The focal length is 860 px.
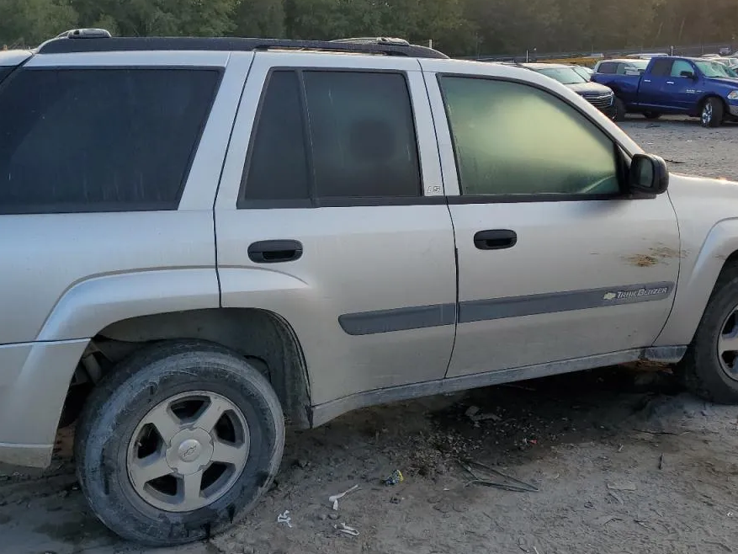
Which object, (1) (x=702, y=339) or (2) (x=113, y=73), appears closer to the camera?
(2) (x=113, y=73)

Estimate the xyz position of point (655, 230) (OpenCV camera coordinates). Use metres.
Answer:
(1.39, -0.23, 4.27)

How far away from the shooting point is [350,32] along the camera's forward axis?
71401 millimetres

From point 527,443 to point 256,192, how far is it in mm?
1990

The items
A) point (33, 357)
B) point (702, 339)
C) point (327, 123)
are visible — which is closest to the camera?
point (33, 357)

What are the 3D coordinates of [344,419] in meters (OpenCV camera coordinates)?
(-0.13, 0.77, 4.67)

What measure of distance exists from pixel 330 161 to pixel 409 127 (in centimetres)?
41

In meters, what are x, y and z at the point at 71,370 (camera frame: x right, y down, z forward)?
(-1.08, 0.34, 3.07)

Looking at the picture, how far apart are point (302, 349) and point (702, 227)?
2.22 m

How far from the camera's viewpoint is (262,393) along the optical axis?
344 centimetres

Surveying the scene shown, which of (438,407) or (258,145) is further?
(438,407)

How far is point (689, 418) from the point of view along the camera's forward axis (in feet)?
15.3

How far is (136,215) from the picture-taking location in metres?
3.16

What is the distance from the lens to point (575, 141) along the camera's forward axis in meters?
4.20

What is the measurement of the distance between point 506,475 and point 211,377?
60.3 inches

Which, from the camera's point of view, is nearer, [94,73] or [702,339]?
[94,73]

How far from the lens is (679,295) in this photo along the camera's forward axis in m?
4.43

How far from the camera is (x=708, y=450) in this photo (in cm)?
431

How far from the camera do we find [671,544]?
3.45 metres

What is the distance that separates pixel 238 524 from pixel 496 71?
2.34 metres

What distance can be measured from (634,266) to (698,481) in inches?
40.3

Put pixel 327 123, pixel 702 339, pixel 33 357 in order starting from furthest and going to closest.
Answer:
pixel 702 339 > pixel 327 123 > pixel 33 357

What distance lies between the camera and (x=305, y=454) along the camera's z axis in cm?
425
